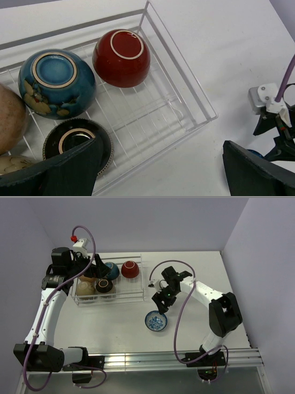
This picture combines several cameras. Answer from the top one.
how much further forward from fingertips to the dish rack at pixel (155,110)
approx. 9.5 in
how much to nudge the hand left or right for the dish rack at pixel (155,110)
left by 1.2 in
